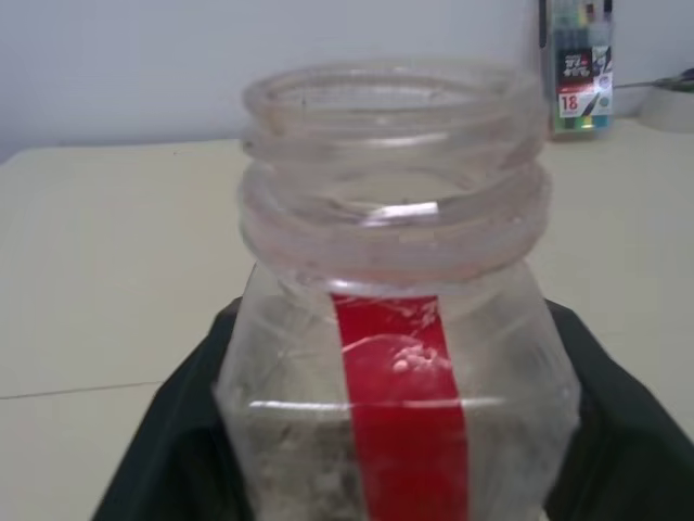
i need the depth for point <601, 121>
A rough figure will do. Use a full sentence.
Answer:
The z-distance from the camera to point <601, 121> is 50 centimetres.
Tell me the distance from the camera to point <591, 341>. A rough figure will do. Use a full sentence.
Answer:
Point <591, 341> lies at roughly 8 centimetres from the camera.
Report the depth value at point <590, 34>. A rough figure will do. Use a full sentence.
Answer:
The distance between the camera and point <590, 34> comes out to 49 centimetres.
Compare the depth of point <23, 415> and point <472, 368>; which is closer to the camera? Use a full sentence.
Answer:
When point <23, 415> and point <472, 368> are compared by distance to the camera, the closer is point <472, 368>.
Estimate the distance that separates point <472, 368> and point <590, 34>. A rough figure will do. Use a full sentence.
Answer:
Point <472, 368> and point <590, 34> sit about 56 centimetres from each other.
